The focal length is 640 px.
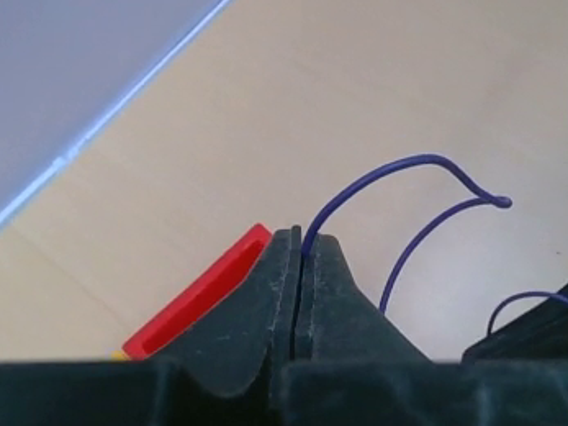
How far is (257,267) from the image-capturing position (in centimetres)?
11.9

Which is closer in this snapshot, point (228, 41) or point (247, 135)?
point (247, 135)

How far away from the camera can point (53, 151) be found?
22.24 inches

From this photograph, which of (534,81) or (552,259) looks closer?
(552,259)

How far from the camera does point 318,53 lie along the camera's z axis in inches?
23.34

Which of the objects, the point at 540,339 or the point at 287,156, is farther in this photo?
the point at 287,156

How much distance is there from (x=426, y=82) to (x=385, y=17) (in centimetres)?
8.5

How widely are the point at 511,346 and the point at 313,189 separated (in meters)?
0.310

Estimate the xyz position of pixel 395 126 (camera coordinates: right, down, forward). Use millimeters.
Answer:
(98, -76, 553)

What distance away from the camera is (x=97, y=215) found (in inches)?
21.51

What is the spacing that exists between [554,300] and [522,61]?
390 mm

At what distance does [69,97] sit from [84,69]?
0.027 meters

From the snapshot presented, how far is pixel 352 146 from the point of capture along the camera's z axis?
0.549 metres

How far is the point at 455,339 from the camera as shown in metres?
0.473

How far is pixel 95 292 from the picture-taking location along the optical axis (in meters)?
0.519

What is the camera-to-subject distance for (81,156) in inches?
22.53

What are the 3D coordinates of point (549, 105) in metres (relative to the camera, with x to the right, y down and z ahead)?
(0.235, -0.095, 0.546)
